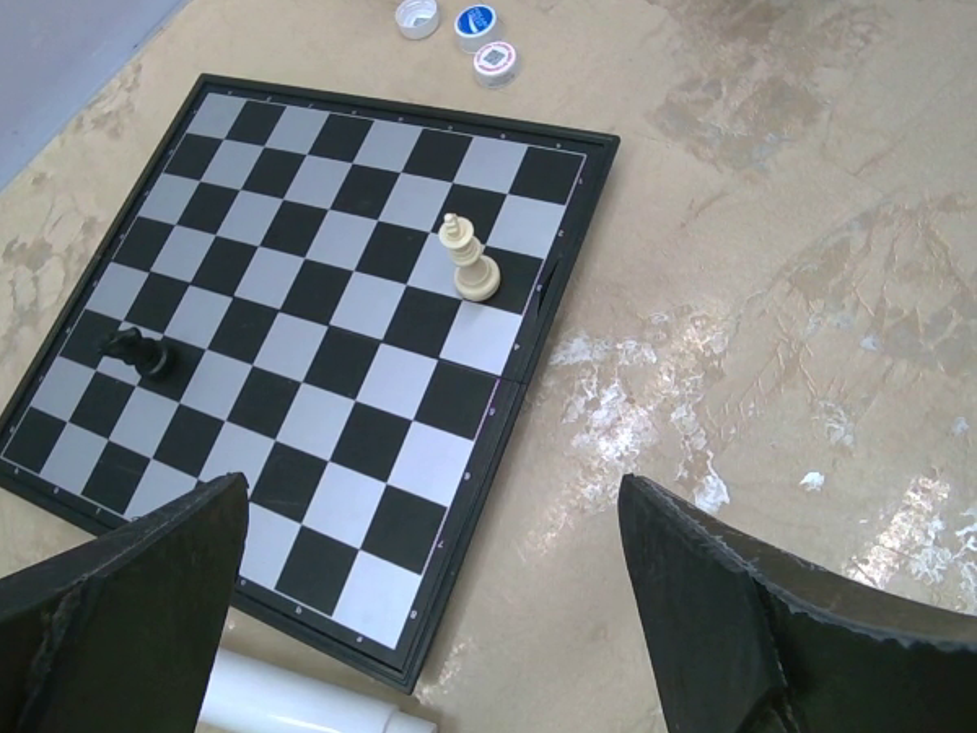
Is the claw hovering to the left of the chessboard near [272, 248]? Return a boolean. false
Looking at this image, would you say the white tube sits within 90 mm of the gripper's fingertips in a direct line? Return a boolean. false
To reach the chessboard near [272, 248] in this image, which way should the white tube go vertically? up
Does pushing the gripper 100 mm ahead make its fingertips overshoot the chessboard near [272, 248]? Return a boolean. false
